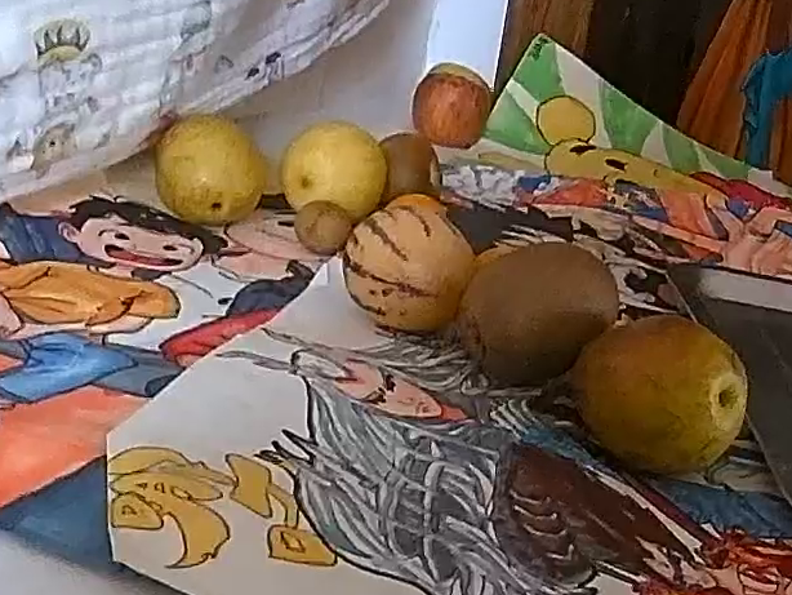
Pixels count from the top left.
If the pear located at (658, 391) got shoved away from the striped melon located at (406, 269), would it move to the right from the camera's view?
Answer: yes
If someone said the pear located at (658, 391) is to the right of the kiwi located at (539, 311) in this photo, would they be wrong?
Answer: no
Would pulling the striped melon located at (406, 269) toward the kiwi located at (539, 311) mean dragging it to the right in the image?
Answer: yes
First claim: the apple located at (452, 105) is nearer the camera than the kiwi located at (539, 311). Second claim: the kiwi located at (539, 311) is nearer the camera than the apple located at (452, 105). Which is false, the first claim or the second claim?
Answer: the first claim
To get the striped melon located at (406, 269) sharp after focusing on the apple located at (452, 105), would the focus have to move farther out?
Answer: no
